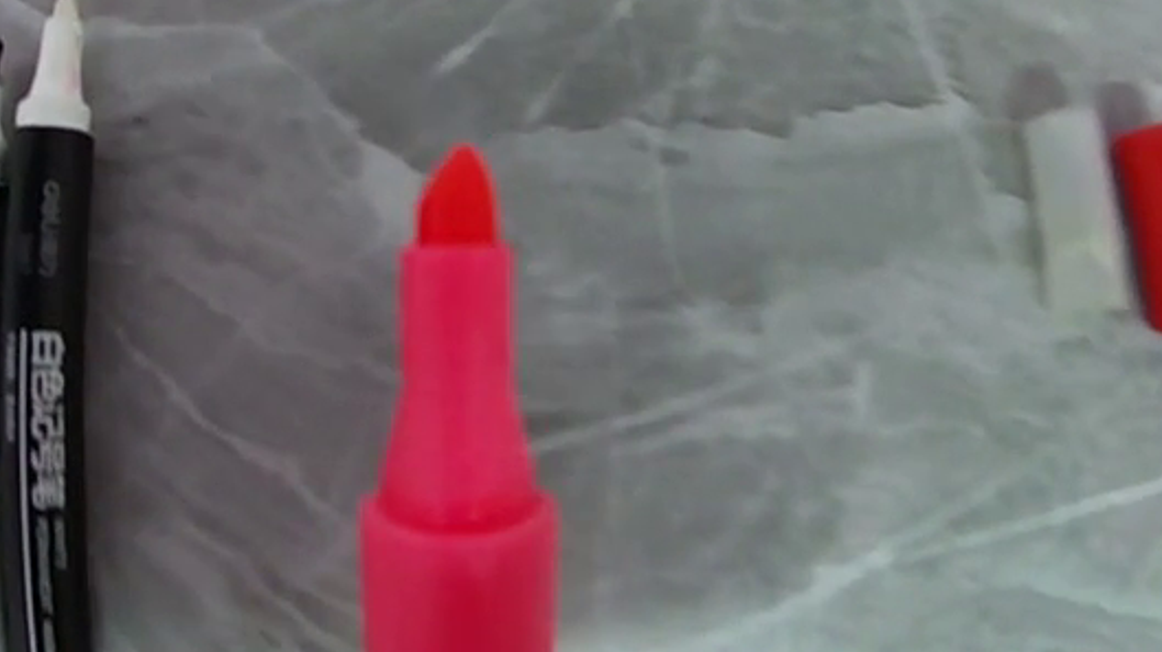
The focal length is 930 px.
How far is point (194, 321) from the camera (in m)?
0.141
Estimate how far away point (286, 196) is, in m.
0.143
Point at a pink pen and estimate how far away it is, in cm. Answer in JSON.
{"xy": [457, 527], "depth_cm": 6.0}
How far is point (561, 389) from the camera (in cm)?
14.0
